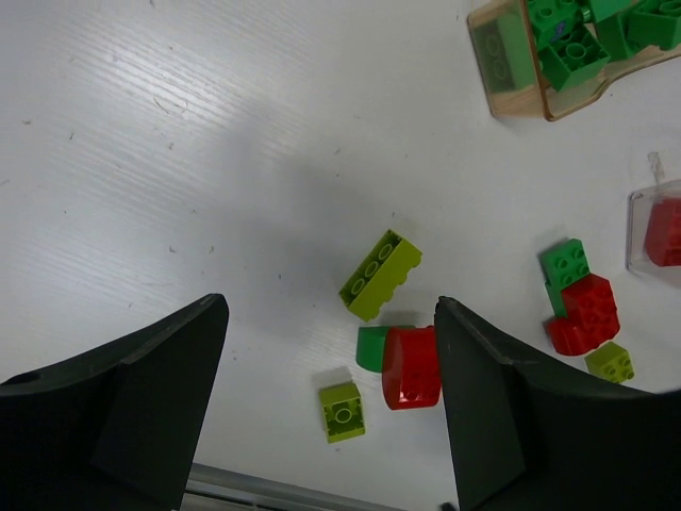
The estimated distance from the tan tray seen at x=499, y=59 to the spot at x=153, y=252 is 26 cm.
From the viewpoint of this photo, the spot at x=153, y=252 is 28 cm away.
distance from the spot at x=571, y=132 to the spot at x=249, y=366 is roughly 31 cm
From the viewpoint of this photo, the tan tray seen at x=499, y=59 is 27 cm away.
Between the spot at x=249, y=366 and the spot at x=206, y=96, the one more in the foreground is the spot at x=206, y=96.
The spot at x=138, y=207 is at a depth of 27 cm.
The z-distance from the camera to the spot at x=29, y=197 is 26 cm.
